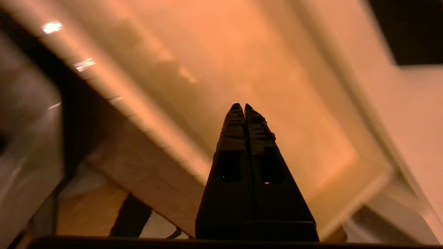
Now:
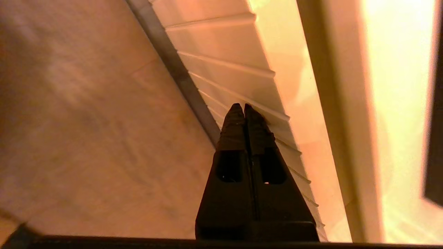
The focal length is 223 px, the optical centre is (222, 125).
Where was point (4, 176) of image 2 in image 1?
[115, 157]
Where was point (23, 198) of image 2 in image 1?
[127, 173]
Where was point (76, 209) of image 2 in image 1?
[162, 180]
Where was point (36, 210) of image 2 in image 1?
[137, 182]
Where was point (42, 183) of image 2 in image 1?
[137, 161]
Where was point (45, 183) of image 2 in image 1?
[139, 160]
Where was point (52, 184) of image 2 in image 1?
[144, 162]
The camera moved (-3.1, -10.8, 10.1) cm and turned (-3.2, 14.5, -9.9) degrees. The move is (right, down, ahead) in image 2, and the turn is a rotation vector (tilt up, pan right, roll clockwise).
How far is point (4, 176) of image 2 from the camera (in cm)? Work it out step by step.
Match in image 1: (115, 157)
Lens distortion: small
Without the rotation = (115, 157) rotated by (3.2, -14.5, 9.9) degrees = (31, 121)
Disparity in y = 121 - 176 = -55 px
Pixels from centre = 121 - 125 = -4 px
Depth = (focal length * move down - pixels from centre * move ahead) / disparity = (223 * (-10.8) - (-4) * 10.1) / (-55) = (-2408.4 - (-40.4)) / (-55) = -2368 / (-55) = 43.1 cm
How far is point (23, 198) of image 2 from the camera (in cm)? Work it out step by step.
Match in image 1: (127, 173)
Lens distortion: small
Without the rotation = (127, 173) rotated by (3.2, -14.5, 9.9) degrees = (45, 142)
Disparity in y = 142 - 198 = -56 px
Pixels from centre = 142 - 125 = 17 px
Depth = (focal length * move down - pixels from centre * move ahead) / disparity = (223 * (-10.8) - 17 * 10.1) / (-56) = (-2408.4 - 171.7) / (-56) = -2580.1 / (-56) = 46.1 cm
